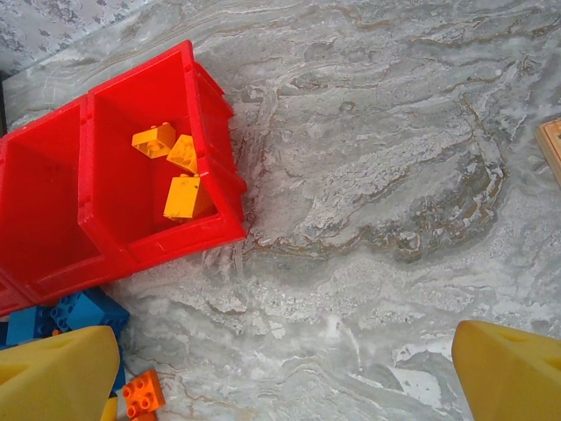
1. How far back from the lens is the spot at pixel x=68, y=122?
It's 35.4 centimeters away.
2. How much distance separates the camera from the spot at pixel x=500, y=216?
Maybe 24.5 centimeters.
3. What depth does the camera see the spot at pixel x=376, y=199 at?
Around 28.2 centimeters.
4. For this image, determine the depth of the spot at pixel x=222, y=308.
Estimated at 30.3 centimeters.
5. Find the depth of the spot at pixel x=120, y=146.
It's roughly 34.2 centimeters from the lens.
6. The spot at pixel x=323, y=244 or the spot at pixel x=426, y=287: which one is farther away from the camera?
It would be the spot at pixel x=323, y=244.
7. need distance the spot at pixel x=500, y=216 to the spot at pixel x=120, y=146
Around 34.1 centimeters, point to point.
